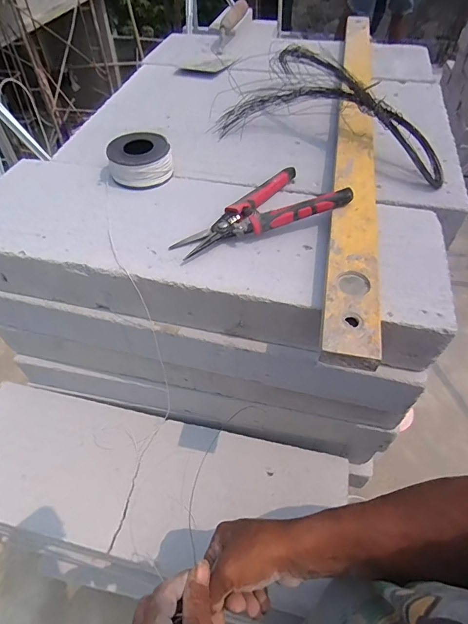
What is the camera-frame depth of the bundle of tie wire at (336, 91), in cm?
56.5
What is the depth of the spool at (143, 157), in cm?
52.3
